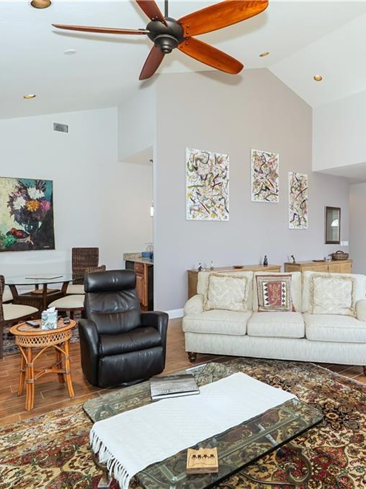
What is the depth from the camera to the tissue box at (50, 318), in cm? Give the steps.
Edge pixels: (49, 307), (49, 330)
True size across the line of sight ≈ 18.9 cm
Size in pixels = 330 - 307 = 23 px
Focal length ≈ 330 px
Depth = focal length · true size / size in pixels = 330 · 18.9 / 23 = 271.2 cm
